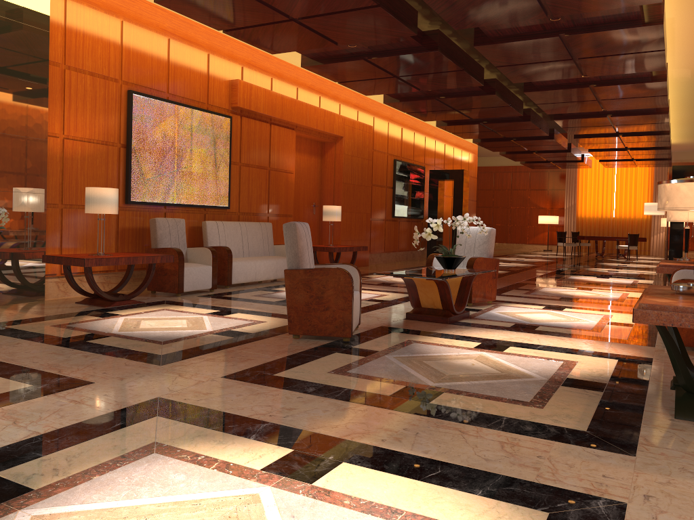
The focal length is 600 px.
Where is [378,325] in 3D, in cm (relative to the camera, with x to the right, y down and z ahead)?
(30, 85, 572)

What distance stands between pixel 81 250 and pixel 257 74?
438 cm

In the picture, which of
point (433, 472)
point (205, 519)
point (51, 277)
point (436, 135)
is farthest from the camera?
point (436, 135)

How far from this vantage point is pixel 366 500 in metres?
2.10

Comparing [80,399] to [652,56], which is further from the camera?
[652,56]

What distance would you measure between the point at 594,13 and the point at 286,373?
5405 millimetres

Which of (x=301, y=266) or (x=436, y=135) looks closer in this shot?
(x=301, y=266)

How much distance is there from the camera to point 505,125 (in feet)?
44.7

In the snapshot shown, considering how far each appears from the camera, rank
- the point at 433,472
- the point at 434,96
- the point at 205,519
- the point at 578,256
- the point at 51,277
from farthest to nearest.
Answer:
the point at 578,256 > the point at 434,96 > the point at 51,277 > the point at 433,472 > the point at 205,519

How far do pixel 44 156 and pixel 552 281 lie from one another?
28.1ft

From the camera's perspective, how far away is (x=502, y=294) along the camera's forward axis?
8.61 meters

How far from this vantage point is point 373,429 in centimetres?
282

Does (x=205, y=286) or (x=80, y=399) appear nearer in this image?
(x=80, y=399)

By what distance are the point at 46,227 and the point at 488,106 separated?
8124 millimetres

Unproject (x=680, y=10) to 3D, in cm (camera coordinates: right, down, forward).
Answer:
(482, -326, 868)

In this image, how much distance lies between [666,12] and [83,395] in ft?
30.2

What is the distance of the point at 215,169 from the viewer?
9.10 meters

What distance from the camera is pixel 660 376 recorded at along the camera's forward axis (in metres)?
4.03

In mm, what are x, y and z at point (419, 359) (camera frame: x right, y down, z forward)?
(525, 889, 4332)

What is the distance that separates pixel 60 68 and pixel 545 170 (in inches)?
901

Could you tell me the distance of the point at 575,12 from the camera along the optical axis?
6401mm

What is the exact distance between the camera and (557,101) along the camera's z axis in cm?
1093

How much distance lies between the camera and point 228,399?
3.23 meters
